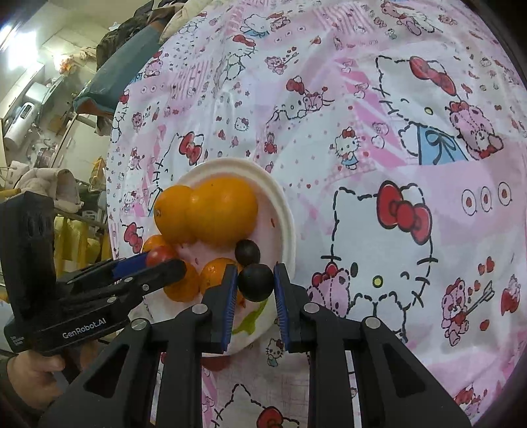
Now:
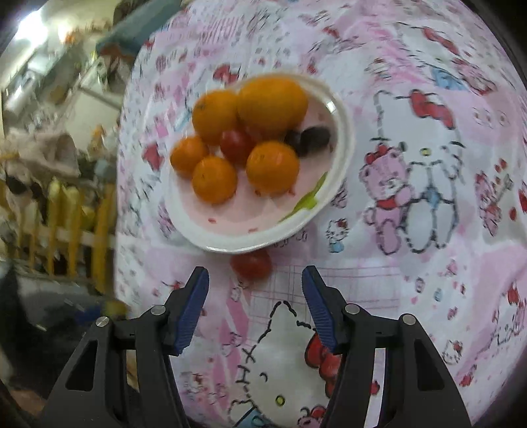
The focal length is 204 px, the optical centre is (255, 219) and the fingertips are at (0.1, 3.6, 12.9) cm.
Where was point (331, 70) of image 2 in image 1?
[291, 149]
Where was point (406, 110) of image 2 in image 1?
[370, 215]
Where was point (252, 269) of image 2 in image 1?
[213, 365]
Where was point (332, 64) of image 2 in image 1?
[293, 137]
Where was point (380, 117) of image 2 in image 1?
[335, 228]
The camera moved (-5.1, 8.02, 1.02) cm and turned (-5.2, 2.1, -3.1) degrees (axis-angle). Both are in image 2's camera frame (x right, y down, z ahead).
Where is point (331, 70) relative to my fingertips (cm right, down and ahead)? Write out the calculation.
Same point in image 1: (291, 149)
Lens distortion: too large to triangulate
Estimated depth ≈ 16.3 cm
Right of the camera ≈ 8.2 cm
Down from the camera ≈ -15.9 cm
From the fingertips = (right, down, depth) − fingertips = (8.2, -15.9, 16.3) − (0.1, 3.6, 12.9) = (8.1, -19.5, 3.4) cm
Would closing now pinch that exact spot? no
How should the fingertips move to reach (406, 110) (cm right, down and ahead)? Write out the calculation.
Same point in image 1: (370, 215)
Lens distortion: too large to triangulate
Estimated depth ≈ 11.4 cm
Right of the camera ≈ 12.4 cm
Down from the camera ≈ -9.0 cm
From the fingertips = (right, down, depth) − fingertips = (12.4, -9.0, 11.4) − (0.1, 3.6, 12.9) = (12.3, -12.6, -1.5) cm
Would closing now pinch that exact spot? no
